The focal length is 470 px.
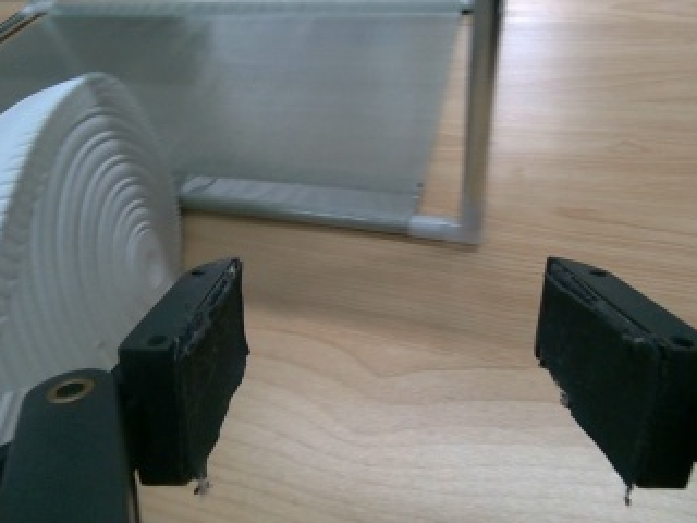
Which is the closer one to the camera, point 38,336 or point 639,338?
point 639,338

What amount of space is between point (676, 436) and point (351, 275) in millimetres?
171

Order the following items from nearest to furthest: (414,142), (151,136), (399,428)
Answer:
(399,428) < (151,136) < (414,142)

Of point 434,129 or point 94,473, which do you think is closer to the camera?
point 94,473

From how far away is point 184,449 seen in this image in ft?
0.228

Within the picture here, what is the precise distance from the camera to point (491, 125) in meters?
0.188

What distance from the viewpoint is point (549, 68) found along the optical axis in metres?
0.329

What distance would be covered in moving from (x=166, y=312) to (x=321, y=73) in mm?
313

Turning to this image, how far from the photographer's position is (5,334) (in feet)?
0.401

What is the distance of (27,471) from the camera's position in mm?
52

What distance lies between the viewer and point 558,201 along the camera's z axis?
25.0 cm

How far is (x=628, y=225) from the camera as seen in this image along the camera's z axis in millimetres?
235

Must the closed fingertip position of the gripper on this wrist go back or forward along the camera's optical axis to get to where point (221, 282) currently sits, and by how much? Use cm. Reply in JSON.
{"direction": "back", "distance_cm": 2.2}

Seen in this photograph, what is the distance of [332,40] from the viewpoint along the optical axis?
1.253ft

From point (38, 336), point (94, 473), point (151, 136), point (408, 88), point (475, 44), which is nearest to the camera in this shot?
point (94, 473)

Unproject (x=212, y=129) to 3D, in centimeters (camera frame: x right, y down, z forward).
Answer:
(-9.2, -8.9, 32.0)

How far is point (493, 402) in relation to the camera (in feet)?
0.612

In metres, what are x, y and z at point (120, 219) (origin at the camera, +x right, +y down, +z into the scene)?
(-0.088, -0.016, 0.182)

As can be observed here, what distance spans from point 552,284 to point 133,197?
0.167m

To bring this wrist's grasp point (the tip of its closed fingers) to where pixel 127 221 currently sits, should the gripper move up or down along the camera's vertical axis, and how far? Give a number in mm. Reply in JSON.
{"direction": "up", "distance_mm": 25}

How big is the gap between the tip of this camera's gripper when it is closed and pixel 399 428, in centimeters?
9.1

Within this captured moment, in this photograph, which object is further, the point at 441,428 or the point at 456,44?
the point at 456,44

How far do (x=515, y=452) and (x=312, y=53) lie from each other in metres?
0.320

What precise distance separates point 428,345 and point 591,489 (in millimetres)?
78

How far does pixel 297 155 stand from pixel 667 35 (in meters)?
0.285

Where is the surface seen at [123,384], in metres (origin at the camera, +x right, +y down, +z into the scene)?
(-0.033, 0.018, 0.069)

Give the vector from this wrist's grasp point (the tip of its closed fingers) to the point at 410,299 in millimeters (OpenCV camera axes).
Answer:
(20, 9, 108)
